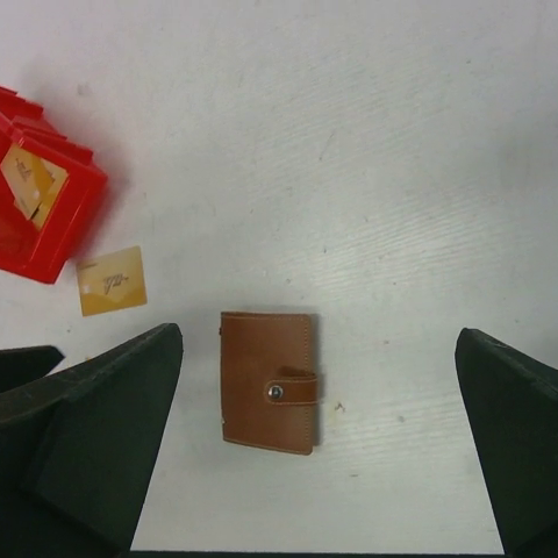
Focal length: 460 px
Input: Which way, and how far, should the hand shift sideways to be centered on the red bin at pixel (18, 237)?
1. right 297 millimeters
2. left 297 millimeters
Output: 2.
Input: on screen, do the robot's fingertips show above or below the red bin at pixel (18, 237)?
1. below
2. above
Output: 1.
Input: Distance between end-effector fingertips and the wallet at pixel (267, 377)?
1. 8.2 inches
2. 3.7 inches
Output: 1.
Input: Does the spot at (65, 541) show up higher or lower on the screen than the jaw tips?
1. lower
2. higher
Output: 1.
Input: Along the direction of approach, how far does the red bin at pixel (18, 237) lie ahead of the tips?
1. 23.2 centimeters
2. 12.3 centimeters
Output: 1.
